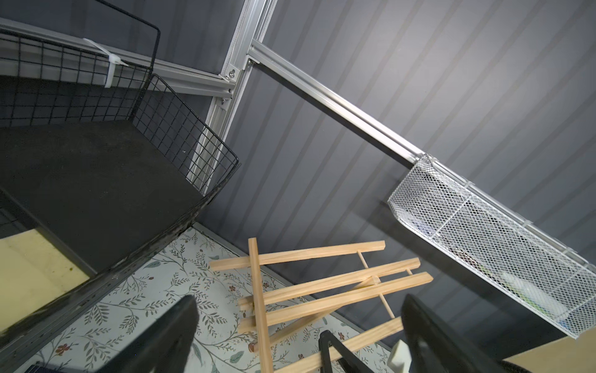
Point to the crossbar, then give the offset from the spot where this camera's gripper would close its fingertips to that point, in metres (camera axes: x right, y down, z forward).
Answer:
(259, 306), offset (-0.044, 0.080, 0.148)

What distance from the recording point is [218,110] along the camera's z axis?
479 millimetres

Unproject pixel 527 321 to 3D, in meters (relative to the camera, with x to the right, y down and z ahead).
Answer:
(0.573, 0.315, 0.518)

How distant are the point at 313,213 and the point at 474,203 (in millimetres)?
330

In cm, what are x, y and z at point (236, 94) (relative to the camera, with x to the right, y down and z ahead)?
(-13.9, -19.7, 47.6)

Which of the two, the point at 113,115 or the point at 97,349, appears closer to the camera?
the point at 113,115

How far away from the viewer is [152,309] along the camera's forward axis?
39.3cm

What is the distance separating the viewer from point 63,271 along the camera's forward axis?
0.146 metres

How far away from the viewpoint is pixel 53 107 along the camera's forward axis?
0.198m

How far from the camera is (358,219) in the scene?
53.2cm

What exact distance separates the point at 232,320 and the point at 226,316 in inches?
0.52

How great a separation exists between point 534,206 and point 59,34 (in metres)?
0.772

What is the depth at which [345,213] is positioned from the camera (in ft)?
1.755

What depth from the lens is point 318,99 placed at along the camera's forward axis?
0.436 metres

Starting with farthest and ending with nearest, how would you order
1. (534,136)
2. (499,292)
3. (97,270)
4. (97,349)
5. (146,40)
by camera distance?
1. (499,292)
2. (534,136)
3. (97,349)
4. (146,40)
5. (97,270)

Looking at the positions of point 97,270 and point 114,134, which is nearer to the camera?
point 97,270

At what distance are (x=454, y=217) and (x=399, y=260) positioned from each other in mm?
224

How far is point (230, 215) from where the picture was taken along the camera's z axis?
61.2 cm
